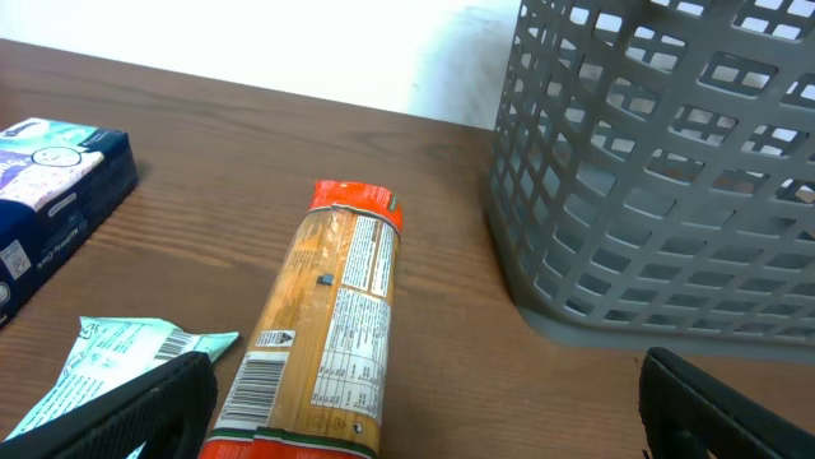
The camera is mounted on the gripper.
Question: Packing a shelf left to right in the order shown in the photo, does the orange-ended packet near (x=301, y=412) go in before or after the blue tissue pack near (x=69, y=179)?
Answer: After

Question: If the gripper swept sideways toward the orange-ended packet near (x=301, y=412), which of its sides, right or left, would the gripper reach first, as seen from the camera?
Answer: Right

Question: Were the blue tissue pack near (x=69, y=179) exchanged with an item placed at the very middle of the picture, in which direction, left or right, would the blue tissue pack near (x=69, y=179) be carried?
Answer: Right

